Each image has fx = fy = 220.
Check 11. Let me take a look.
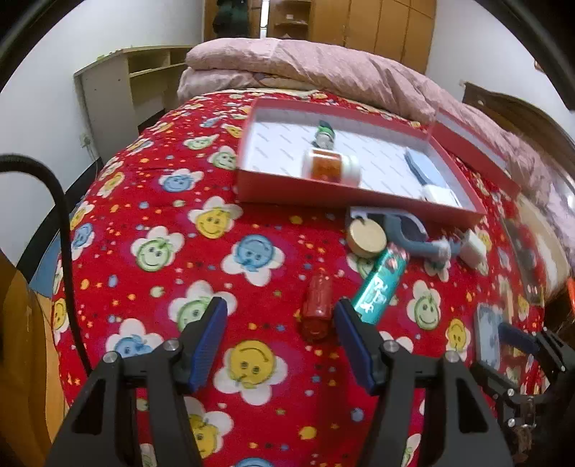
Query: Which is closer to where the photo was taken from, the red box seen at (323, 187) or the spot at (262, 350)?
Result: Pretty sure it's the spot at (262, 350).
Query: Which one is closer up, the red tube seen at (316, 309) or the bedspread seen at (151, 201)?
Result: The red tube is closest.
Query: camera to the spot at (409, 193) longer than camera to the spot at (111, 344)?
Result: Yes.
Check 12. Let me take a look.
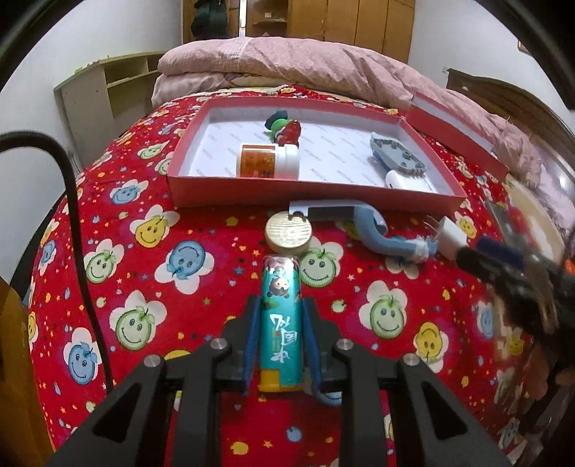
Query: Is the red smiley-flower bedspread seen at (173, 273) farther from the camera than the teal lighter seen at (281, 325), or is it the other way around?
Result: Probably the red smiley-flower bedspread.
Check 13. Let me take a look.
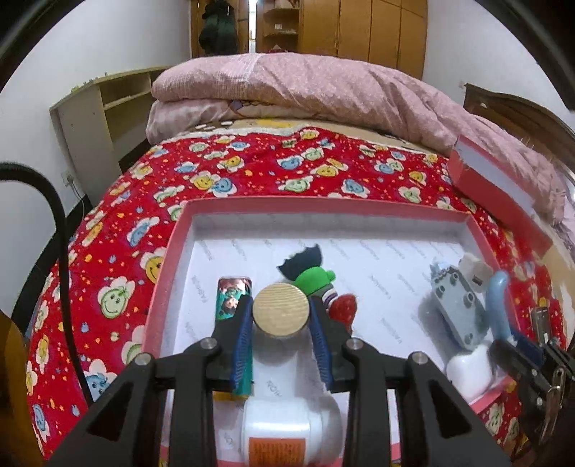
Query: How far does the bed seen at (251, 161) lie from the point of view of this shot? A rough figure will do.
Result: Looks like 29 centimetres.
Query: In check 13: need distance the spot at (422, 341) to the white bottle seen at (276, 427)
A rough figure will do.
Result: roughly 12 centimetres
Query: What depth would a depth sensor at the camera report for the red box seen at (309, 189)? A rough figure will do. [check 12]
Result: About 15 centimetres from the camera.
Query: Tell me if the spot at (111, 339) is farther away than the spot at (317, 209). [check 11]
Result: No.
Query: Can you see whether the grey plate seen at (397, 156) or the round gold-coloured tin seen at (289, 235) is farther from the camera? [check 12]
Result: I think the grey plate.
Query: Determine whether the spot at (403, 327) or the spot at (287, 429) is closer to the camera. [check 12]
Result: It looks like the spot at (287, 429) is nearer.
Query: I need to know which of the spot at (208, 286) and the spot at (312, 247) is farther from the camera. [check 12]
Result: It's the spot at (312, 247).
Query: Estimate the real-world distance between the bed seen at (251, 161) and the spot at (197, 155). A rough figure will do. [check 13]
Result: About 10 centimetres apart.
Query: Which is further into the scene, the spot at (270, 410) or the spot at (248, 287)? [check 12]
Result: The spot at (248, 287) is farther.
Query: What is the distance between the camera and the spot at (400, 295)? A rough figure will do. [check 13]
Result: 15 centimetres.
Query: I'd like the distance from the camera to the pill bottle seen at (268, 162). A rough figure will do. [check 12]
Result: I'd say 14 centimetres.
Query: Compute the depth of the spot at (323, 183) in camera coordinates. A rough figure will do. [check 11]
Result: I'd estimate 15 centimetres.
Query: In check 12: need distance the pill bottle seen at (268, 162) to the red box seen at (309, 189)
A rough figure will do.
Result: roughly 3 centimetres
